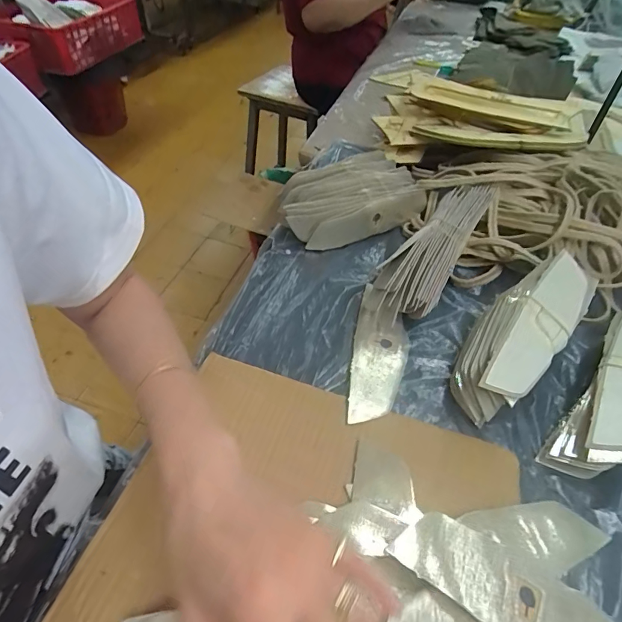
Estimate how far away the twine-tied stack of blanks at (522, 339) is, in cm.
39.6
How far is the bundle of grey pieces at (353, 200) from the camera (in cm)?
54.7
